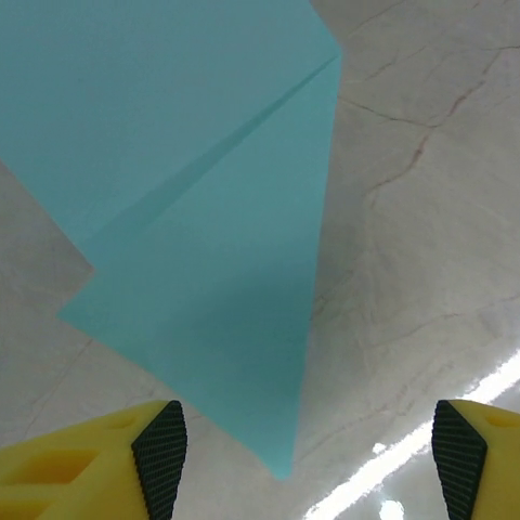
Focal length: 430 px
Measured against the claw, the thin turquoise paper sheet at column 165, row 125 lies left.
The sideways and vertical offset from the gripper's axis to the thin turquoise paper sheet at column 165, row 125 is 4.8 centimeters left and 5.1 centimeters up.
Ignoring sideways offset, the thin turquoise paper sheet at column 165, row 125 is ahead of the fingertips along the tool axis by 8.2 centimeters.
